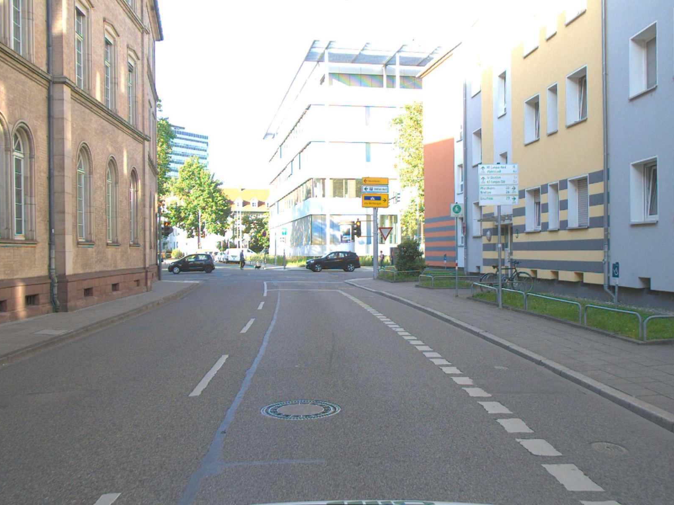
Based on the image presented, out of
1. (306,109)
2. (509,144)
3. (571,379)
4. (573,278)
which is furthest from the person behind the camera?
(306,109)

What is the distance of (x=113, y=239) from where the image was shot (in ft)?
77.5

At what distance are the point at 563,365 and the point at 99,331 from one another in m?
10.1

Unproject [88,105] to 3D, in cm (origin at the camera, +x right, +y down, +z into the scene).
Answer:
(-741, -416, 2034)

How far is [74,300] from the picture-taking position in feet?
60.8

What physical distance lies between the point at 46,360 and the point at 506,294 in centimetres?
1244

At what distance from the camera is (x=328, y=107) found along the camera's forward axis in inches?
2728

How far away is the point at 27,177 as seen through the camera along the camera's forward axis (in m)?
17.1

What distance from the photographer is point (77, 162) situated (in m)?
19.5

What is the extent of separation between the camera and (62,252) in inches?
719

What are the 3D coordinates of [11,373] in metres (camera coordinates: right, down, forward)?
(-4.65, 1.64, 9.79)

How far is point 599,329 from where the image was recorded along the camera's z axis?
38.7 ft

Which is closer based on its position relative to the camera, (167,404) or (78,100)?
(167,404)

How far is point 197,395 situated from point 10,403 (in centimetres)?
202

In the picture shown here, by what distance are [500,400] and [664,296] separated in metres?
9.47

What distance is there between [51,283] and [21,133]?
375 cm

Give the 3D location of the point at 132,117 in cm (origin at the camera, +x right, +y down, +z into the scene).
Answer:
(-793, -499, 2648)

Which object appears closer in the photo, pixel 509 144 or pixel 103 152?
pixel 103 152

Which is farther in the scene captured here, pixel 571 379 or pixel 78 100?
pixel 78 100

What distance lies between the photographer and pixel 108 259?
2232cm

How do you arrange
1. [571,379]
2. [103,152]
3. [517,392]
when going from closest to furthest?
[517,392] → [571,379] → [103,152]

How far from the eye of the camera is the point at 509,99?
24.0m

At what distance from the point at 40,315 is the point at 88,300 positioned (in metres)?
2.78
